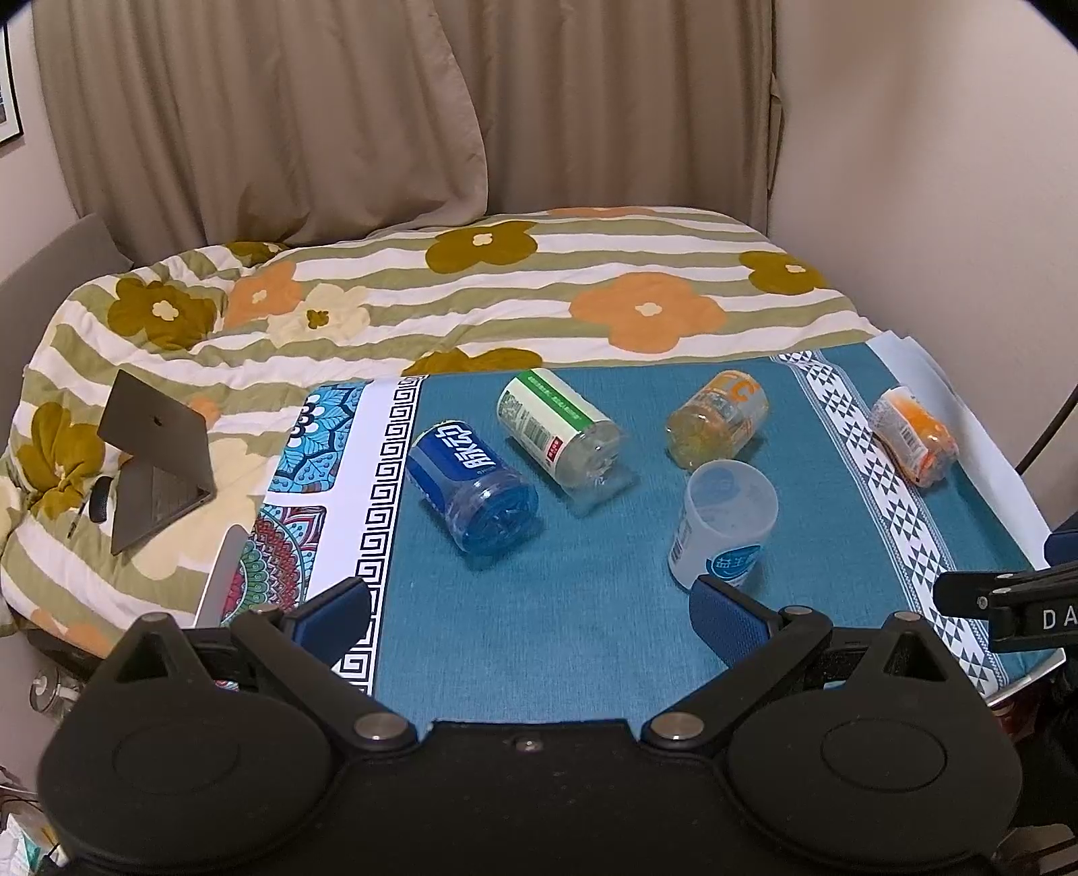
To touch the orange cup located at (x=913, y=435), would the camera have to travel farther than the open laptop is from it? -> no
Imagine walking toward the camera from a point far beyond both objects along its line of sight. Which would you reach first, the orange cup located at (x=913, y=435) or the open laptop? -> the open laptop
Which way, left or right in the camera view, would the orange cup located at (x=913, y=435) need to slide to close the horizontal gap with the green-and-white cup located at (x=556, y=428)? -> left
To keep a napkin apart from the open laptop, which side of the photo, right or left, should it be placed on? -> right
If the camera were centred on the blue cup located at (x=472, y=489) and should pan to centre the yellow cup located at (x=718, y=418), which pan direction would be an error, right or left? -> left
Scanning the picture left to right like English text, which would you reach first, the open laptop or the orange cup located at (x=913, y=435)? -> the open laptop
